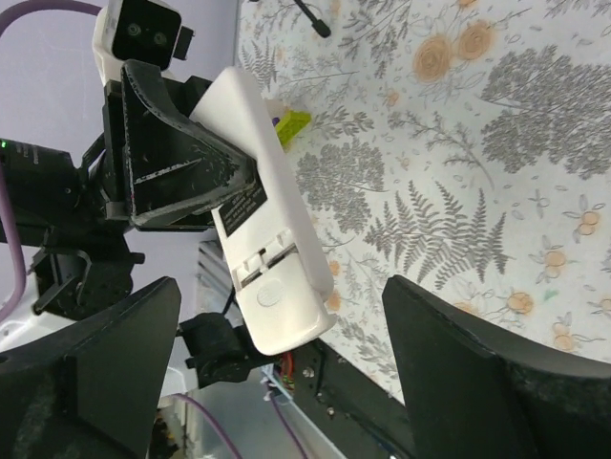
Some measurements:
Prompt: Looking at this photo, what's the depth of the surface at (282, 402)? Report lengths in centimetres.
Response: Somewhere near 61.6 centimetres.

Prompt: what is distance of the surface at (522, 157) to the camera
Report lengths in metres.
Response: It's about 0.319 metres away.

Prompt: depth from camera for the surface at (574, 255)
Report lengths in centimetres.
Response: Maybe 29.6 centimetres.

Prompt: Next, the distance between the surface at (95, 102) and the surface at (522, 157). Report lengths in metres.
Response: My estimate is 0.610 metres.

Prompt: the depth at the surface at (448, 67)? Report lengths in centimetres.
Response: Close to 36.3 centimetres.

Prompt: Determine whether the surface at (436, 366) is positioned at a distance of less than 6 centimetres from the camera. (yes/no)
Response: No.

